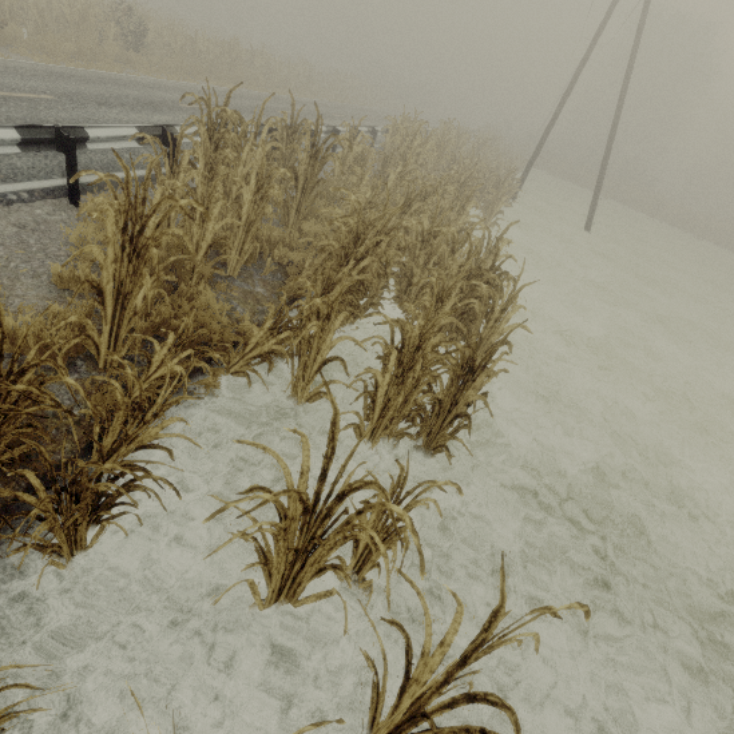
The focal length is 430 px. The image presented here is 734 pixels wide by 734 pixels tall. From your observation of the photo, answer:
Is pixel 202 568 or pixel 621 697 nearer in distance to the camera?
pixel 202 568

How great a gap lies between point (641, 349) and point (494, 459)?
756 cm

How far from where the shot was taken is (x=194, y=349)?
11.0 feet

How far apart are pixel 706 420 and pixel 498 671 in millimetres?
7813

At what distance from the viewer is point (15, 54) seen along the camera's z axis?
1268 centimetres

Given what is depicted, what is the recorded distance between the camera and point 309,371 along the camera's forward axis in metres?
4.32

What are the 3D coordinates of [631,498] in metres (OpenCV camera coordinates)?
(3.46, 1.73, 5.65)

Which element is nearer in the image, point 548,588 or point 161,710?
point 161,710

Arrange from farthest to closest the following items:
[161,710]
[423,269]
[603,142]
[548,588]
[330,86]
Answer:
[603,142]
[330,86]
[423,269]
[548,588]
[161,710]

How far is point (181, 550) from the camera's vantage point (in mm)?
3190

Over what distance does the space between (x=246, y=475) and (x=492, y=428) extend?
135 inches

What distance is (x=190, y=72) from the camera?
2122 centimetres

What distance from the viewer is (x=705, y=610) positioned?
450 cm

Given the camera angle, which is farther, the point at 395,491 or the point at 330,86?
the point at 330,86

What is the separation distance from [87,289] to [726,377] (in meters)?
13.8

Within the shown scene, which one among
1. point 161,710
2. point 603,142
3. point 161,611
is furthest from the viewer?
point 603,142

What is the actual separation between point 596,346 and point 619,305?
4.62m

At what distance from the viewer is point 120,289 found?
10.9ft

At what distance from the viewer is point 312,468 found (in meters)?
4.24

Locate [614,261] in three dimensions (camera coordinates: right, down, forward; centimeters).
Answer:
(1069, -453, 1901)

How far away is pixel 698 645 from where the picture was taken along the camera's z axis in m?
4.11

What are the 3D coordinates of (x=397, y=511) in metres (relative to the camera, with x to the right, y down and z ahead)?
(0.14, 0.66, 1.93)
